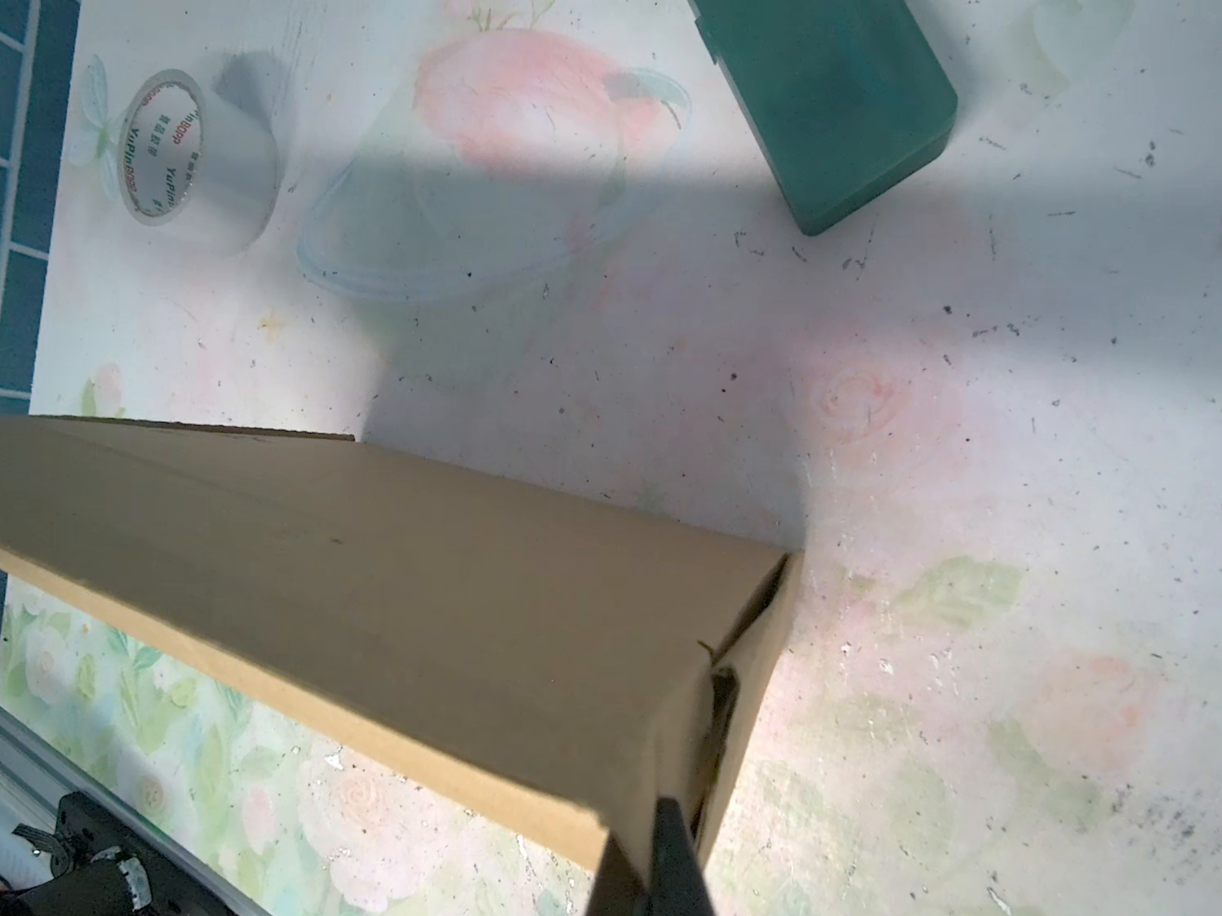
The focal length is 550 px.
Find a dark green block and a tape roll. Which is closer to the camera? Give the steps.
Dark green block: at (842, 86), depth ≈ 23.4 cm
Tape roll: at (200, 157), depth ≈ 34.1 cm
Comparison: 23.4 < 34.1
Closer to the camera: dark green block
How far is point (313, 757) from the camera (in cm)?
37.3
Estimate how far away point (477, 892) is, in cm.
32.7
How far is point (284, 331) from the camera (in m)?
0.38
